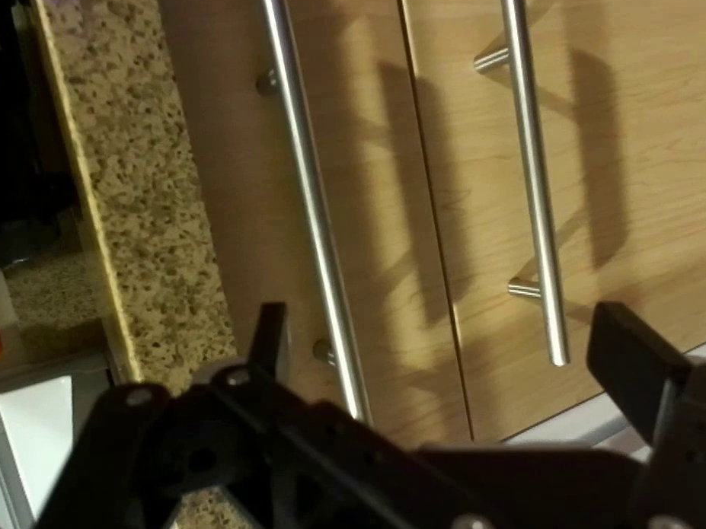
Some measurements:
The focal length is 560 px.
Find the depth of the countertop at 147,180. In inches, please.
7.9 inches

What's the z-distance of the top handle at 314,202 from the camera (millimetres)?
233 millimetres

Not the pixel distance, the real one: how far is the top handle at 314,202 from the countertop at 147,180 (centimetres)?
6.7 centimetres

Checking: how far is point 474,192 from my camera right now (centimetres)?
31.0 centimetres

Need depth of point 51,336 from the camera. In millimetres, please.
743 millimetres

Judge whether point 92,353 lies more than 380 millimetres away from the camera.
yes

